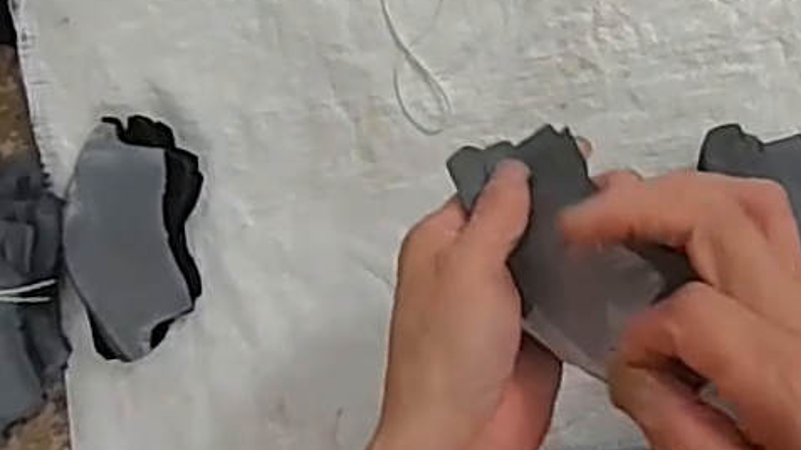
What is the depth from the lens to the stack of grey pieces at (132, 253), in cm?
51.3
